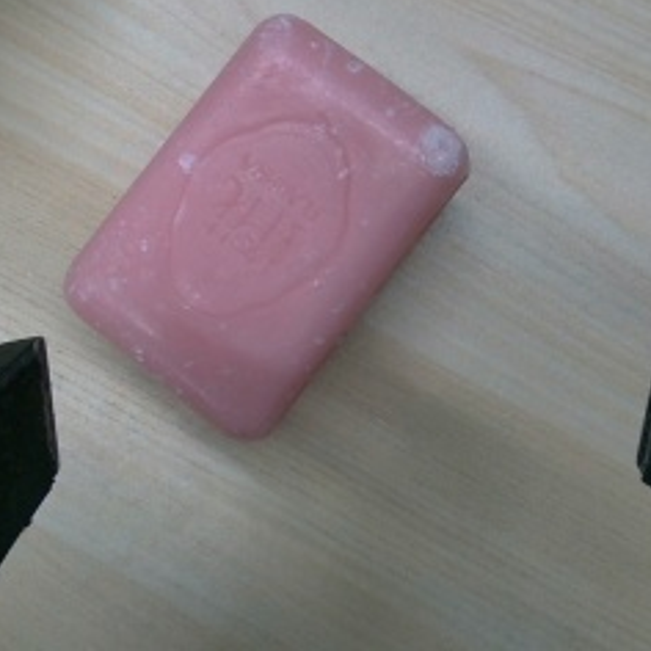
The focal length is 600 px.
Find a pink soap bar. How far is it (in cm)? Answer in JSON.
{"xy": [293, 188], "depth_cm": 11.6}
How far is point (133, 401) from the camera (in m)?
0.145
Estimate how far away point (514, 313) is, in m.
0.141
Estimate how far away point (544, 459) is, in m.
0.139
